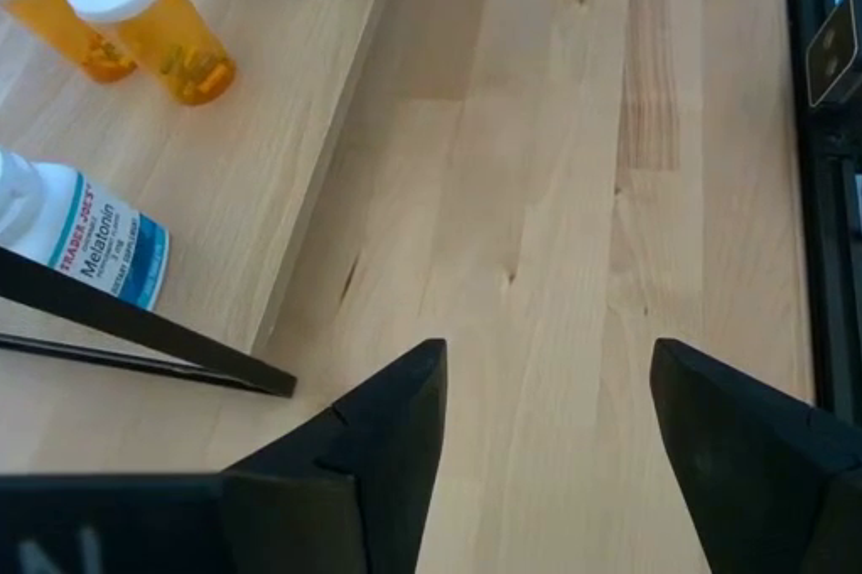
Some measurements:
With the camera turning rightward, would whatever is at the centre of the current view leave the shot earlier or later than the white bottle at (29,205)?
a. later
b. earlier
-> a.
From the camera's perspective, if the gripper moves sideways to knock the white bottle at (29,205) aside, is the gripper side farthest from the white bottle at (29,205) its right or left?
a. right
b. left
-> a.
